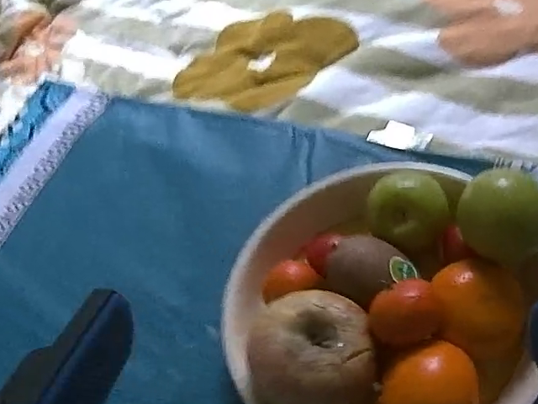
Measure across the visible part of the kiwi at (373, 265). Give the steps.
Physical size ≈ 3.6 cm
Edges: (355, 301), (385, 242)
Apparent size = √((385 − 355)² + (301 − 242)²) = 66 px
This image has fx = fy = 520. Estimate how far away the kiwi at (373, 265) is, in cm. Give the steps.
Depth = focal length × physical size / apparent size = 520 × 3.6 / 66 = 28.4 cm
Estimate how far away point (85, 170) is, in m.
0.448
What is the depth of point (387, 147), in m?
0.408
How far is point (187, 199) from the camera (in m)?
0.404
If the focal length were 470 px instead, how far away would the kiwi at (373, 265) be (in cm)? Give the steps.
Depth = focal length × physical size / apparent size = 470 × 3.6 / 66 = 25.6 cm
